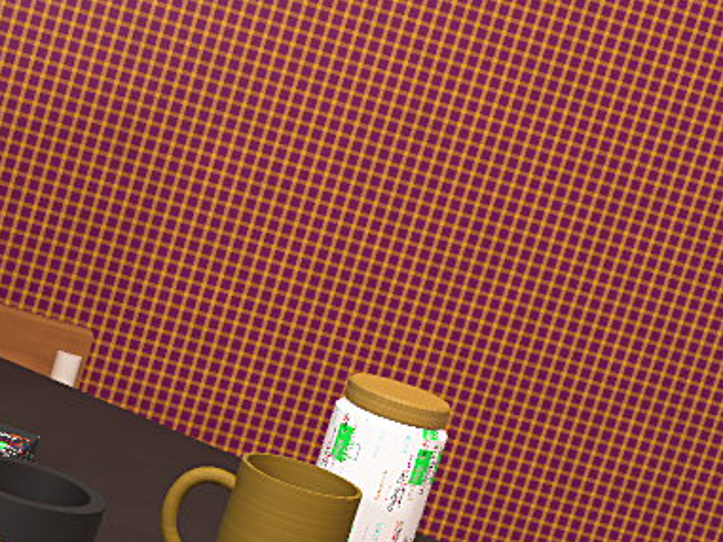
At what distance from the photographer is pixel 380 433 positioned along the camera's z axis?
1355mm

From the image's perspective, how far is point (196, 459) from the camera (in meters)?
1.625

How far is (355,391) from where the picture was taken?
1370 millimetres

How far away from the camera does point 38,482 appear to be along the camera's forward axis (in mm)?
1264
